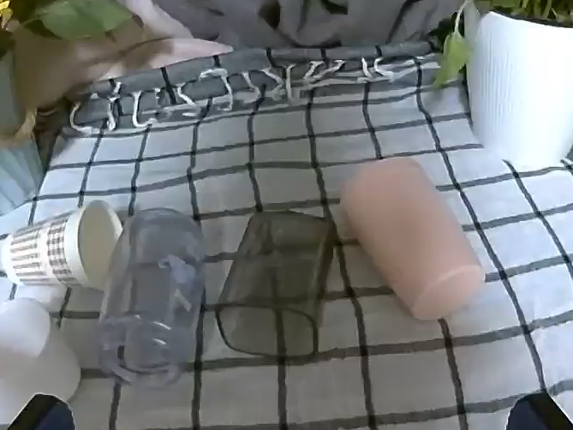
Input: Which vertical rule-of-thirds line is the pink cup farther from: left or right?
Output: left
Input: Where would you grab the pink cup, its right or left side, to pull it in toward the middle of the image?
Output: left
